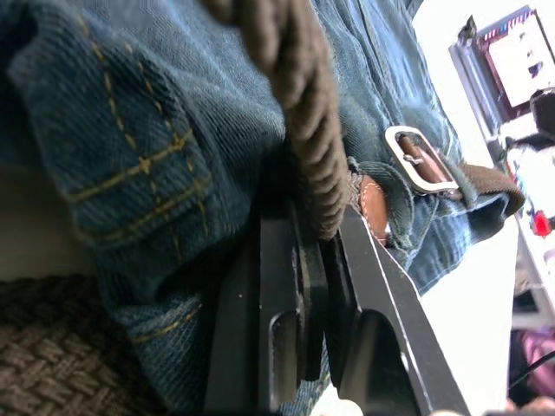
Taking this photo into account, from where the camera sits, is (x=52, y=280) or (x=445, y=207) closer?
(x=52, y=280)

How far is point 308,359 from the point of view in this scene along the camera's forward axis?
0.065m

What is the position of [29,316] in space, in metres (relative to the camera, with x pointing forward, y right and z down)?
(0.058, -0.043, 0.019)

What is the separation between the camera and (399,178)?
13.1cm

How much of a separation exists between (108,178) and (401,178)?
0.109 metres

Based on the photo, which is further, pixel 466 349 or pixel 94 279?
pixel 466 349

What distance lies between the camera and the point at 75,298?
0.063 m

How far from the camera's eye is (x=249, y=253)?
0.067m

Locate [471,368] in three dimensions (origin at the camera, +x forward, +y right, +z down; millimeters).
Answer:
(216, 125, 103)

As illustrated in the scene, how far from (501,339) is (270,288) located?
307mm

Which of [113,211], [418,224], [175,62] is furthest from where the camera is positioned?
[418,224]

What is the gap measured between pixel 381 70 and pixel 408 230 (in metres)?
0.134

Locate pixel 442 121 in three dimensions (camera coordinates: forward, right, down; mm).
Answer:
(287, 141, -73)

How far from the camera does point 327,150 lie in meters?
0.059

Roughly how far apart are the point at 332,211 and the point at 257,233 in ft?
0.055

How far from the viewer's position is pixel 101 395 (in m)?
0.061

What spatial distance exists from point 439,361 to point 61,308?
0.218ft

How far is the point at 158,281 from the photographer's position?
0.201 feet

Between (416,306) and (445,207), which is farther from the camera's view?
(445,207)

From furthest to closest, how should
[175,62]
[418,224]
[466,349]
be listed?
1. [466,349]
2. [418,224]
3. [175,62]

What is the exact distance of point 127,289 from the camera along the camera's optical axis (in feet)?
0.193

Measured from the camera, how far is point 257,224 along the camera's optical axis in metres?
0.074

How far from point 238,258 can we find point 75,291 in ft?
0.102
